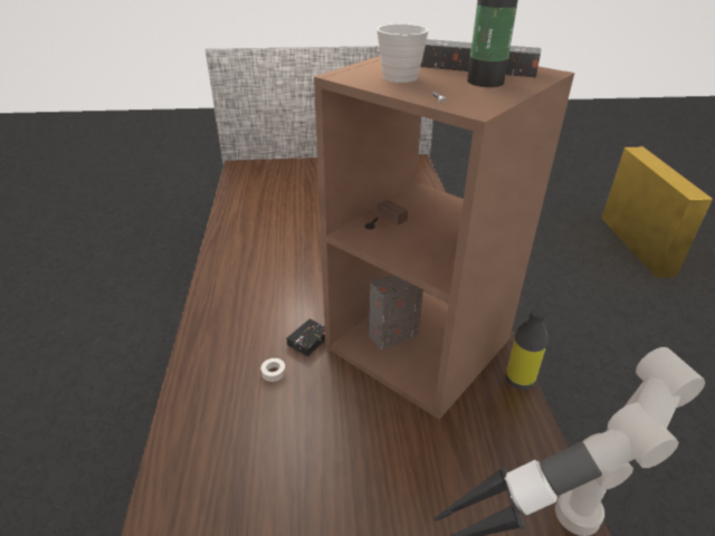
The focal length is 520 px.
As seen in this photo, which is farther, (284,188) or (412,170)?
(284,188)

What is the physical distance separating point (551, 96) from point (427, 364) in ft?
2.03

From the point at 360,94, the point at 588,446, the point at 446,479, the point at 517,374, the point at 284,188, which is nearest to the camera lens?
the point at 588,446

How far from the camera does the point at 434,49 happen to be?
896 mm

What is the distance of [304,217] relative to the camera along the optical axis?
5.702ft

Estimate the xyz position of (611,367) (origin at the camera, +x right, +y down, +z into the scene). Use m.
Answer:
(1.193, 0.469, 2.430)

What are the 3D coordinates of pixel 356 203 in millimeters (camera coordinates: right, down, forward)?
(-1, -134, 1082)

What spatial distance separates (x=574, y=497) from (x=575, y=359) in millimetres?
1744

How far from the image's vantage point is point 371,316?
1.21 m

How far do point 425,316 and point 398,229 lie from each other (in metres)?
0.33

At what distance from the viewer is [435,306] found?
1.34 m

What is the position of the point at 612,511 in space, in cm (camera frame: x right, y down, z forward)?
(92.0, 88.0, 186.5)

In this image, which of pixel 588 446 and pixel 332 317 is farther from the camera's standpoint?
pixel 332 317

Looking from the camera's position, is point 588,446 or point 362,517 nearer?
point 588,446

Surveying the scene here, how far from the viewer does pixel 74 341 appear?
255.4cm

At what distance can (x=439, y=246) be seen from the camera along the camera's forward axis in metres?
1.01

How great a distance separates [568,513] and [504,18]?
0.81m

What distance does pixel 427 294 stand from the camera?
4.540ft

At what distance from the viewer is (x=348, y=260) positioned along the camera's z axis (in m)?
1.14

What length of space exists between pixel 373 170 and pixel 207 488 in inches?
27.38

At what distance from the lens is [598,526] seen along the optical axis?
2.855ft

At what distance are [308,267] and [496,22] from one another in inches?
35.10

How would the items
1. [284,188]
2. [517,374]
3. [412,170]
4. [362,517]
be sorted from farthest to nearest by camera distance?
[284,188]
[412,170]
[517,374]
[362,517]
